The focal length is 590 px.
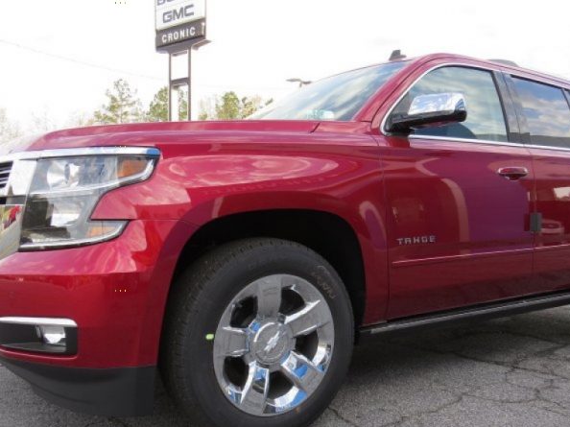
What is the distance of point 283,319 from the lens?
240 centimetres

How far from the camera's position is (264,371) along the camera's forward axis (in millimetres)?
2355

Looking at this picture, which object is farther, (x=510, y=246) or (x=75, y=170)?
(x=510, y=246)

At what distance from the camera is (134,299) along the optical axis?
2.05m

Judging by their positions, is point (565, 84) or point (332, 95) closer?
point (332, 95)

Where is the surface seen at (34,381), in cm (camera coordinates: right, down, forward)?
(-93, 63, 219)

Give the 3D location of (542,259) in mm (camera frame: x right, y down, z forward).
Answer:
(1530, 273, 3414)

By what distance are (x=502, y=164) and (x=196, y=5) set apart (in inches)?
728

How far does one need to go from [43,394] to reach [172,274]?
2.26ft

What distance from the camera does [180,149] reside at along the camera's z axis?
7.22ft

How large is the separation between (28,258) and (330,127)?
1386 mm

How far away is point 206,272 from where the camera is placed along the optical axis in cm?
222

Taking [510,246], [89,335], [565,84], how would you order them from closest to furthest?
1. [89,335]
2. [510,246]
3. [565,84]

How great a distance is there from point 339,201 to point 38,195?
1180mm

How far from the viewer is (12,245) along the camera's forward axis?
2.20 metres

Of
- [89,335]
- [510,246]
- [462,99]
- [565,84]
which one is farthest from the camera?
[565,84]

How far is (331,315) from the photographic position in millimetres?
2484

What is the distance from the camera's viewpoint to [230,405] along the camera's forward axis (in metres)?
2.24

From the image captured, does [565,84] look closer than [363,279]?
No

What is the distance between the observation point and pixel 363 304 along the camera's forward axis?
8.93 feet

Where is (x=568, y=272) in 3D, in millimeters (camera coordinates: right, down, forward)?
(1799, 371, 3636)

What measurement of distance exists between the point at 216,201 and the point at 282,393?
88cm

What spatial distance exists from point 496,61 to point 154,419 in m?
2.87
